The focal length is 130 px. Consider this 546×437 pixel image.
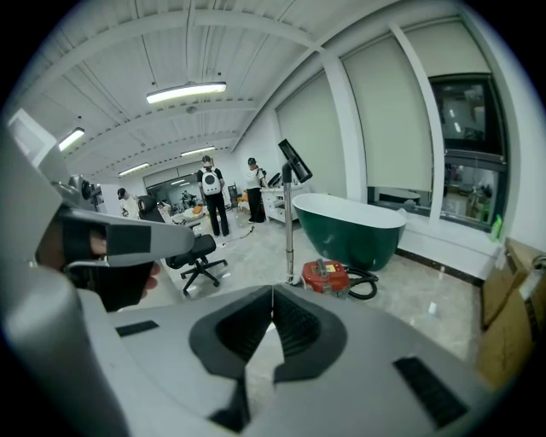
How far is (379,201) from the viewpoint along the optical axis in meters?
1.613

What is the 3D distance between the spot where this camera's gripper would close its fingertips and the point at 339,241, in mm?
1230

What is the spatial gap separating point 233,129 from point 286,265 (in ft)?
14.409

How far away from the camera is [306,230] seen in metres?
1.470

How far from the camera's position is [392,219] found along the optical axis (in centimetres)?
98.9

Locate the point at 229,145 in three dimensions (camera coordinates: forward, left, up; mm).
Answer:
(4821, 1881, 3165)

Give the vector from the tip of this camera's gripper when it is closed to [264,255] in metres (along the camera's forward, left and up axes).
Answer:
(1.620, 0.137, -0.428)

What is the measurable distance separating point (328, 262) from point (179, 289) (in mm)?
1671

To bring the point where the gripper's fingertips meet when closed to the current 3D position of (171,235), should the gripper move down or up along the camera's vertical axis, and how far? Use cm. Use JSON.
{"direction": "up", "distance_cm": 4.1}

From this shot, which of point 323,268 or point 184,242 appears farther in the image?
point 323,268

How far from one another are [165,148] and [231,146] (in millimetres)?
2548

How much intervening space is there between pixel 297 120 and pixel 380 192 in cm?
192.3

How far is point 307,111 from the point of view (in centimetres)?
176.7

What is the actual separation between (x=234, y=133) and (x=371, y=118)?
415.4 centimetres

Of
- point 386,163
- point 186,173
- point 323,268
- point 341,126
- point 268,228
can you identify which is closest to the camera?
point 323,268

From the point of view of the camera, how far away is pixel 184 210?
5051 millimetres

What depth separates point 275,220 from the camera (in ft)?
9.904

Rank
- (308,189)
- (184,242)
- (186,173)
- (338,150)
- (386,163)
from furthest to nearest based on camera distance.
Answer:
(186,173) > (308,189) > (338,150) > (386,163) > (184,242)

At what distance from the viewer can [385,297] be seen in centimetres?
74.8

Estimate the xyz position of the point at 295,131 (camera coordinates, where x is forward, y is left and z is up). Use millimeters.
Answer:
(2179, -406, 1731)

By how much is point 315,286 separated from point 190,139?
4.949 m

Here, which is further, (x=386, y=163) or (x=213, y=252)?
(x=213, y=252)

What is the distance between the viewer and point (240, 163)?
16.616 ft

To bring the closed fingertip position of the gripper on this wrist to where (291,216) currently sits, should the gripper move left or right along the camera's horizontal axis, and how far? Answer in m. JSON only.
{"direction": "right", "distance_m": 0.079}

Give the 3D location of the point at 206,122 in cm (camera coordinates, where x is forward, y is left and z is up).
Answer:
(270.5, 182.6, 261.7)

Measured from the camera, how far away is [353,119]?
1138 mm
